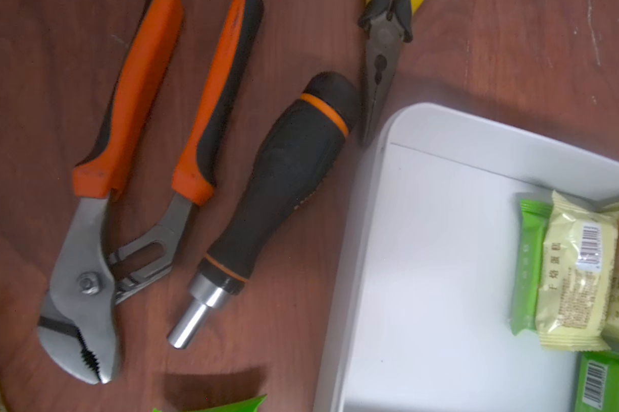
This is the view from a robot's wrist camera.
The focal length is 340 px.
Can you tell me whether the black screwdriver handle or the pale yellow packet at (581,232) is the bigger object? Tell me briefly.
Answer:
The black screwdriver handle is larger.
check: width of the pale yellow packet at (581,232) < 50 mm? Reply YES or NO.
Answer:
YES.
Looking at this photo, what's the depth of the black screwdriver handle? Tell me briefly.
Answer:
Somewhere near 169 mm.
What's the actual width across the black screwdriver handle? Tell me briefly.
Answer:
I'd say 30 mm.
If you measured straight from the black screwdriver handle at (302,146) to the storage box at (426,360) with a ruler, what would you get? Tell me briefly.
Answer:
Somewhere around 140 mm.
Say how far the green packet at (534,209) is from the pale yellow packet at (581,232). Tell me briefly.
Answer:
My estimate is 31 mm.
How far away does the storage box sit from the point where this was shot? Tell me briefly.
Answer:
Roughly 211 mm.
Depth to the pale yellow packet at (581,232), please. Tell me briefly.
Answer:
Roughly 198 mm from the viewpoint.
